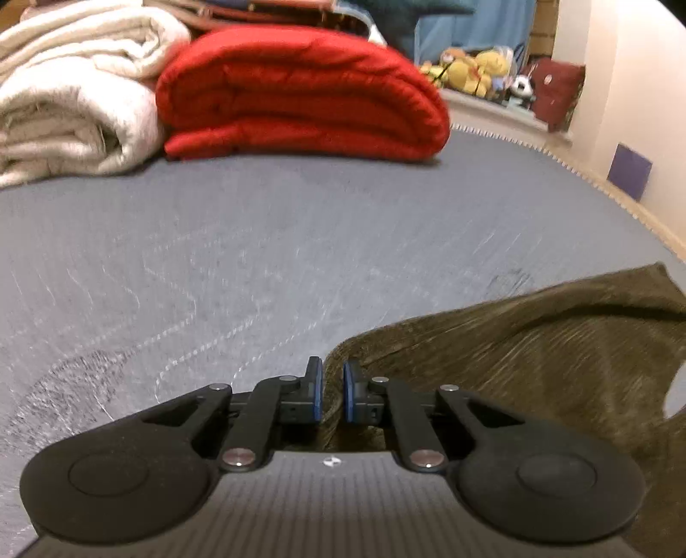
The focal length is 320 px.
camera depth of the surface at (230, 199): 16.8 inches
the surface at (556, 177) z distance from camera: 33.6 inches
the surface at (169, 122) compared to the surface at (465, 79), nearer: The surface at (169, 122)
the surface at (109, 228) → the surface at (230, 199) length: 7.1 inches
